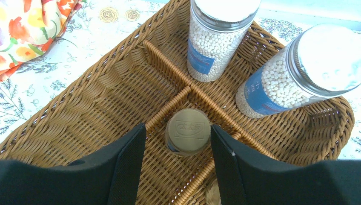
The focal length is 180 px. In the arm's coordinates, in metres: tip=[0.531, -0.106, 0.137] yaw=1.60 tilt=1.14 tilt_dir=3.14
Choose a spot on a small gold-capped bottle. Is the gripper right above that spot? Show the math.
Small gold-capped bottle: pixel (188, 132)
Going straight down, the gripper lands at: (178, 127)
Error right in the image ≈ 0.005 m
Error up in the image ≈ -0.006 m
Image right, in the arm's axes = (cos(yaw), sin(yaw)) = (cos(1.60), sin(1.60)) = (-0.029, 1.000)
Image up, in the arm's axes = (-sin(yaw), cos(yaw)) = (-1.000, -0.029)
Move = error right * image right + error up * image up = 0.005 * (-0.029, 1.000) + (-0.006) * (-1.000, -0.029) = (0.006, 0.005) m
Goal = tip + move = (0.531, -0.106) + (0.006, 0.005) = (0.537, -0.101) m
Length of the move = sqrt(0.006^2 + 0.005^2) = 0.008 m
Lined up (within 0.02 m)? 0.008 < 0.02, so yes
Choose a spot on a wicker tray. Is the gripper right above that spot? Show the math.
Wicker tray: pixel (98, 98)
Going straight down, the gripper lands at: (178, 127)
Error right in the image ≈ -0.112 m
Error up in the image ≈ 0.056 m
Image right, in the arm's axes = (cos(yaw), sin(yaw)) = (cos(1.60), sin(1.60)) = (-0.029, 1.000)
Image up, in the arm's axes = (-sin(yaw), cos(yaw)) = (-1.000, -0.029)
Move = error right * image right + error up * image up = -0.112 * (-0.029, 1.000) + 0.056 * (-1.000, -0.029) = (-0.053, -0.114) m
Goal = tip + move = (0.531, -0.106) + (-0.053, -0.114) = (0.478, -0.220) m
Length of the move = sqrt((-0.053)^2 + (-0.114)^2) = 0.126 m
Lined up (within 0.02 m)? 0.126 >= 0.02, so no
